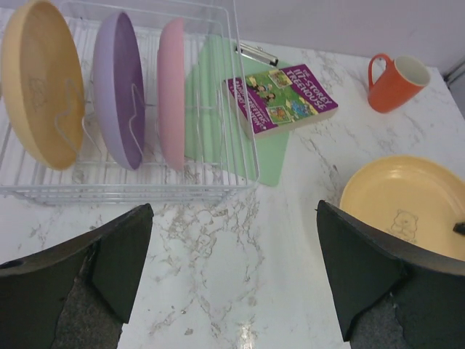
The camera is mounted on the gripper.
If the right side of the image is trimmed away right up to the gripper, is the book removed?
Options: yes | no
yes
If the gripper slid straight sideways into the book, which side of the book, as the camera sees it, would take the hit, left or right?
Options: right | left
left
